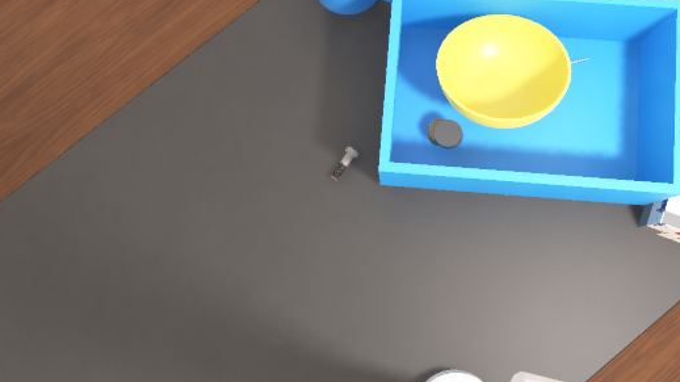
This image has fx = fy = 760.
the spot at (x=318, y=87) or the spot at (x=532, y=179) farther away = the spot at (x=318, y=87)
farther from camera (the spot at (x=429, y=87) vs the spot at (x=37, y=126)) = the spot at (x=37, y=126)
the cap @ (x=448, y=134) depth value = 83.0 cm
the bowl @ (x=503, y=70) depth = 82.8 cm
